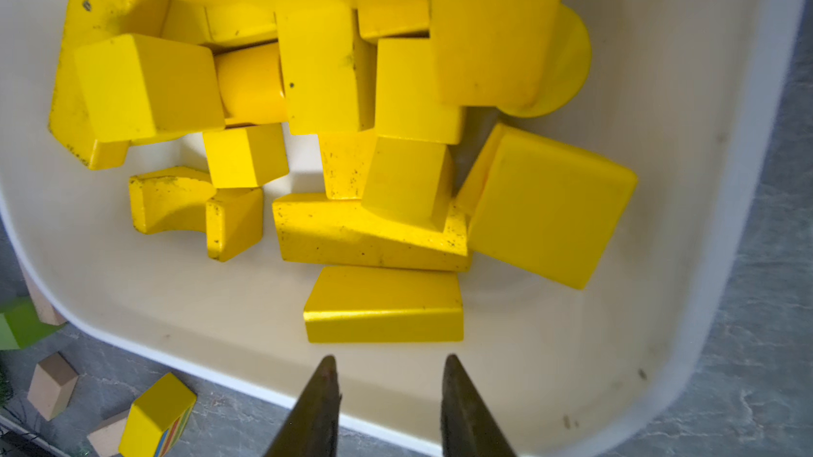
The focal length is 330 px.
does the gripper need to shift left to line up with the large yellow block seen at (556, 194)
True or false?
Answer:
False.
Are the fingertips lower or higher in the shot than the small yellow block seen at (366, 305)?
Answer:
Lower.
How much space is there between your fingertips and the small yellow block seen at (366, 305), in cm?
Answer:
3.3 cm.
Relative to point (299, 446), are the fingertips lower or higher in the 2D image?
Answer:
Higher.
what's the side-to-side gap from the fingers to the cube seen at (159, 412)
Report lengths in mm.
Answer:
Left: 154 mm.
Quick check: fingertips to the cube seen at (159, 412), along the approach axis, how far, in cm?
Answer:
7.1 cm.
